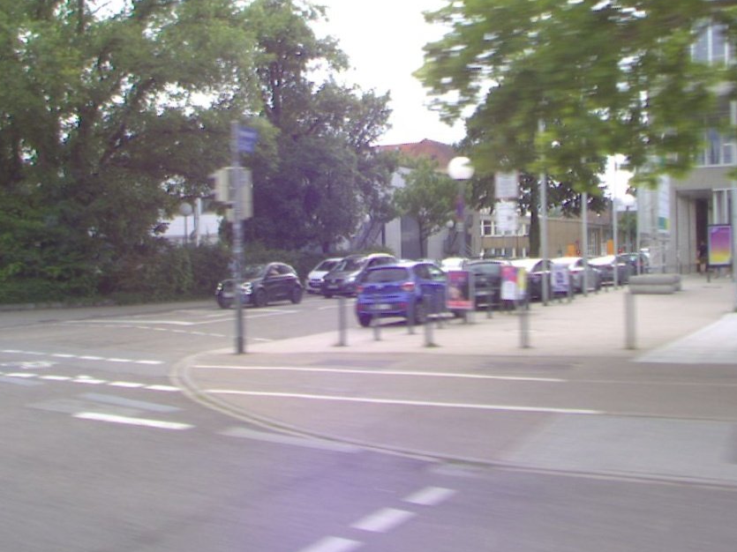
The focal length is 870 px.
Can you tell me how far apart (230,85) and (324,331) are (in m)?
17.7

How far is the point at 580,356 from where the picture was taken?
42.4 feet

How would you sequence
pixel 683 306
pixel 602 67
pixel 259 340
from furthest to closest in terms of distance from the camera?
1. pixel 683 306
2. pixel 259 340
3. pixel 602 67

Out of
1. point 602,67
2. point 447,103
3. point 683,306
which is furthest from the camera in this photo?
point 683,306

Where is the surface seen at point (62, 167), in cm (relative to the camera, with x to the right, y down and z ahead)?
(-1100, -376, 3074)

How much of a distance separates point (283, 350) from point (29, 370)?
4498mm

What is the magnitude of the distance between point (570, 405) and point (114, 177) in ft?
88.5

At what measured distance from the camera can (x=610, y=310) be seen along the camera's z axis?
26153 millimetres

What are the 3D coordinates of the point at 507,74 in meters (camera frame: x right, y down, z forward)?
(2.01, -2.81, 12.62)

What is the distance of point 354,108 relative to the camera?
45128 millimetres

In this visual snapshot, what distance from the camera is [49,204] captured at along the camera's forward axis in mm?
31325

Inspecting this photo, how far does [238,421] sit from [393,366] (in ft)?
13.3

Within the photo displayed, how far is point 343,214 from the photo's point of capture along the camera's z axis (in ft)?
147

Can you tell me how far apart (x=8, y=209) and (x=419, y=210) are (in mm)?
34900

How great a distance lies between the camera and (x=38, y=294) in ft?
97.5

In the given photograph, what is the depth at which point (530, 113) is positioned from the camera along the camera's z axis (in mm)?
12522

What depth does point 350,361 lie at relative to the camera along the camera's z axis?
44.4 ft

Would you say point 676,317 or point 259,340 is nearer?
point 259,340

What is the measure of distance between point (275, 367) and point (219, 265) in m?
23.7

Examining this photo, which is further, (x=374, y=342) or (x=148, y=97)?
(x=148, y=97)

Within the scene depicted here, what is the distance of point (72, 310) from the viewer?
29286 millimetres

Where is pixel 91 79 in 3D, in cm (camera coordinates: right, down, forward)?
(-1006, -685, 3100)

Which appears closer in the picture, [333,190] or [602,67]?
[602,67]
